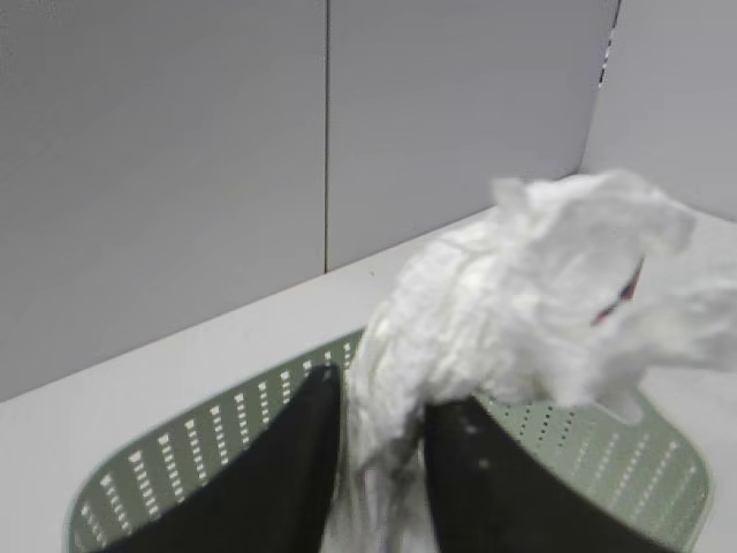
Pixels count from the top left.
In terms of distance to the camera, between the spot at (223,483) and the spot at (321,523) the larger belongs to the spot at (321,523).
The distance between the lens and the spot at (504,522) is 6.6 cm.
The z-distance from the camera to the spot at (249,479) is 7.7 cm.
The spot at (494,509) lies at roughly 6.9 cm from the camera.
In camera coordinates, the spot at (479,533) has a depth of 6.8 cm.
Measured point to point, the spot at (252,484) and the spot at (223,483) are 0.4 cm apart.
